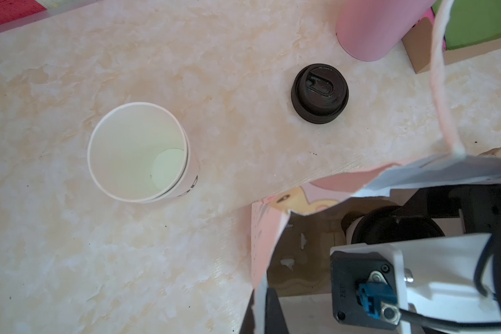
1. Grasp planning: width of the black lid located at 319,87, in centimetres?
About 8.8 centimetres.
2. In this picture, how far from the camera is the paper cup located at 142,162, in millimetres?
About 278 millimetres.
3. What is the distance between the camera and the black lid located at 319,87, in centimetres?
About 33.8 centimetres.
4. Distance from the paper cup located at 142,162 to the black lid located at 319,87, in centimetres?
About 26.9 centimetres.
